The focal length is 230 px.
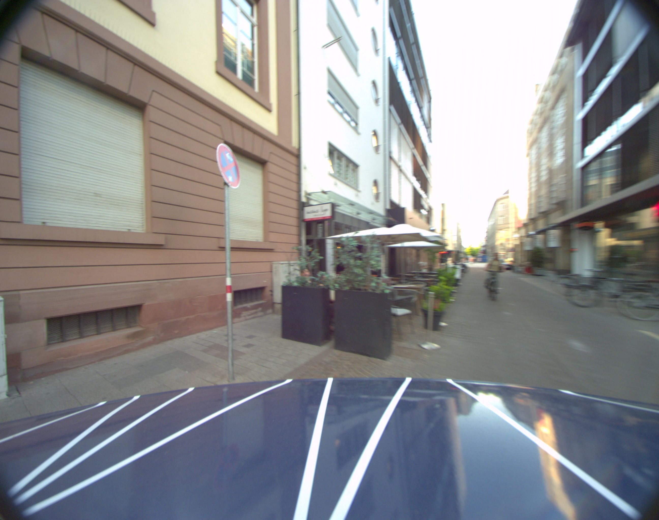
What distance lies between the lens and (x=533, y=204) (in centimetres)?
2965

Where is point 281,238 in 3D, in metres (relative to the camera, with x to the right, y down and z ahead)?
(-1.40, -0.70, 6.63)

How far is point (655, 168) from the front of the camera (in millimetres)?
9327

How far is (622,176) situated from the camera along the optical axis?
1150cm

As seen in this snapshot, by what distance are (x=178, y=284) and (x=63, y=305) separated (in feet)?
4.68

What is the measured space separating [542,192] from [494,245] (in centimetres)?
6319

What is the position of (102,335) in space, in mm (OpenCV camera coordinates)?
(-3515, 1115, 3561)

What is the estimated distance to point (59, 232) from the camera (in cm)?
321

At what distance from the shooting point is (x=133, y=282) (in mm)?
3712

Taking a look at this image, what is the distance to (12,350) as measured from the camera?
8.86 feet

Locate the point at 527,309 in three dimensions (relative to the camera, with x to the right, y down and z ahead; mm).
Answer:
(6407, 1538, 7525)

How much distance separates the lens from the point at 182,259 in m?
4.36

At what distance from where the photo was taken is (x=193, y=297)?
446cm

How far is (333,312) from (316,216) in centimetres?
373

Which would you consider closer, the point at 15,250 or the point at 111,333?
the point at 15,250

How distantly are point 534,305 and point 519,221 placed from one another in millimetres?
40474

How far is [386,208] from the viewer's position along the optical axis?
47.0 feet

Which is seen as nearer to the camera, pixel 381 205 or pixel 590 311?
pixel 590 311

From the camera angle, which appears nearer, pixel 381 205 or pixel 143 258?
pixel 143 258

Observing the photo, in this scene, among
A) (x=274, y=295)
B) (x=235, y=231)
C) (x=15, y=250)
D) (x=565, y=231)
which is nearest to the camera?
(x=15, y=250)

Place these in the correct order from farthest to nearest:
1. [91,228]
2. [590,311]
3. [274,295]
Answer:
[590,311]
[274,295]
[91,228]

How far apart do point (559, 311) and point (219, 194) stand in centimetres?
983

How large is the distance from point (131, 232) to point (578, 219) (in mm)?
21799
